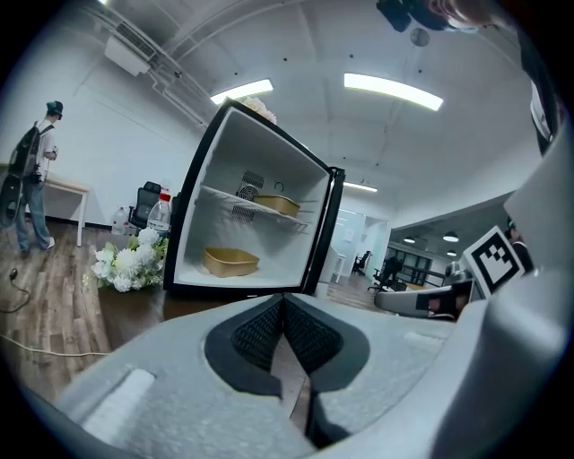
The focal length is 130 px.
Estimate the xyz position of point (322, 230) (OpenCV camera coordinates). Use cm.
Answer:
(13.2, 1.3, 45.4)

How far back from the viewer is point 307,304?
8.9 cm

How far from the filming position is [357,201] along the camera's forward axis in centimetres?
467.3

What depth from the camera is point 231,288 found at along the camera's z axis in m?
0.31

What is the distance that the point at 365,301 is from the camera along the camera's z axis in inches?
97.35

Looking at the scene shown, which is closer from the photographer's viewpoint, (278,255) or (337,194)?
(337,194)

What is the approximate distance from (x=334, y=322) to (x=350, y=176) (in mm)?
5459

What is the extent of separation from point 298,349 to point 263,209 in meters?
0.35

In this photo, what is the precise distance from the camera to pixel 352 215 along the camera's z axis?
4630 mm

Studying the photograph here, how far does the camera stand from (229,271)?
13.12 inches

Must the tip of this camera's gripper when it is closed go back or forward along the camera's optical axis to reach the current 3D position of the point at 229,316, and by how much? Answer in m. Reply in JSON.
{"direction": "back", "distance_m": 0.040}

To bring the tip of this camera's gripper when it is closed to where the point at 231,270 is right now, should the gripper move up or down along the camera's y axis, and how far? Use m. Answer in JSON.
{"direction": "down", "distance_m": 0.062}

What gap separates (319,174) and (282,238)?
305 mm

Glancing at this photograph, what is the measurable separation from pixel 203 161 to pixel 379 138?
407.1cm

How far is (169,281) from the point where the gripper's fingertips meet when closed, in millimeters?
284

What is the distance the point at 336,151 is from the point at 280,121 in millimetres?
1910

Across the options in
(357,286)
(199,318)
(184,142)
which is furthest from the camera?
(357,286)

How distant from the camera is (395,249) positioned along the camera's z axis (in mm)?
4453

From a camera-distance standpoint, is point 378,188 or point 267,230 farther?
point 378,188

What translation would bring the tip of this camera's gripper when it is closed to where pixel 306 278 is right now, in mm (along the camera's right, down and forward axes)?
(72, 129, 351)

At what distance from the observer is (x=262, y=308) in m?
0.08

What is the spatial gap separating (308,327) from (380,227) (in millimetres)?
5811

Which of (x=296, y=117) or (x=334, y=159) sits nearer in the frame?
(x=296, y=117)

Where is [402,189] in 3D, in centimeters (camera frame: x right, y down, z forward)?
(439.0, -139.6, 398.8)

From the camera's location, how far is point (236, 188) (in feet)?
1.61

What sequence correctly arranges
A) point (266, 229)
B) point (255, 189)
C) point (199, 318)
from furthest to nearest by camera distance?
1. point (266, 229)
2. point (255, 189)
3. point (199, 318)

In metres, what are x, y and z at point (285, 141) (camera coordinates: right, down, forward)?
(0.005, -0.243, 0.345)
